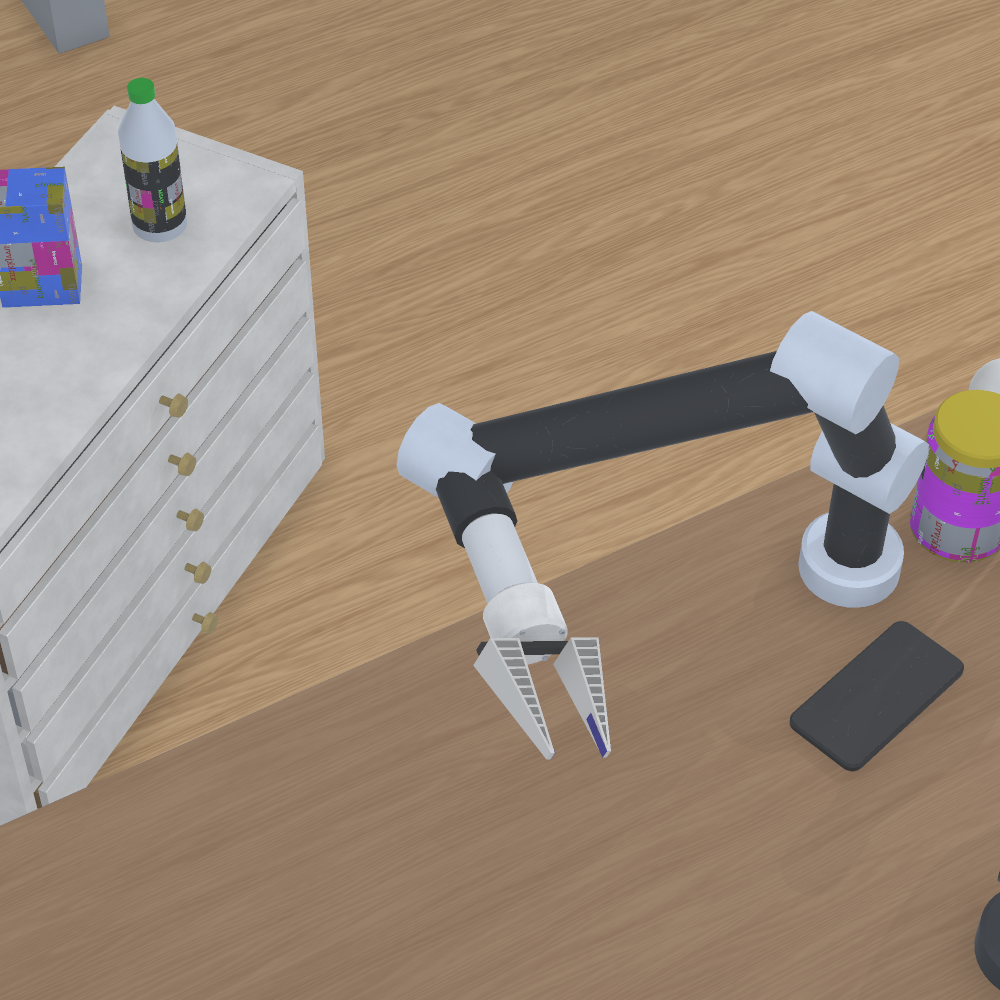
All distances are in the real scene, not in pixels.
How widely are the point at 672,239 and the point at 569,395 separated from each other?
0.35 m

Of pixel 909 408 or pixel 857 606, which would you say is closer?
pixel 857 606

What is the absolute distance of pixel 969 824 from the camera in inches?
74.91

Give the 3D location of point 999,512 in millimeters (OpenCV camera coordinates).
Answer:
(423, 11, 2026)

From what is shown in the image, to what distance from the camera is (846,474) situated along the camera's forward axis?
193.8 centimetres

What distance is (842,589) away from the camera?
6.637ft

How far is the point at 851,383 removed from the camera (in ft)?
5.70

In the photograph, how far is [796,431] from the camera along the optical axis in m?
3.30

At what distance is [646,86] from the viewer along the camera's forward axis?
12.400ft

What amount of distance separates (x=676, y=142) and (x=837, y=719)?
1883 mm

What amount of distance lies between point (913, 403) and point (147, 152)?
1.20 m

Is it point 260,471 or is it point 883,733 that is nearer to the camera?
point 883,733

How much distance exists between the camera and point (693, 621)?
2.03 meters

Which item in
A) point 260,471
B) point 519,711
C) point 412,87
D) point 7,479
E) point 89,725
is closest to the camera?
point 519,711

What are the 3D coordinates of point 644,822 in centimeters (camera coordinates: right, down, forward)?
(11.5, 25.7, 190.2)

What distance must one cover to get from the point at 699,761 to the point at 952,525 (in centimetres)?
30.9

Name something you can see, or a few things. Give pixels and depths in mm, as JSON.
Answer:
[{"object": "phone", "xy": [876, 695], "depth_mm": 1974}]

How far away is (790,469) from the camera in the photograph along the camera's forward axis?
3.26m
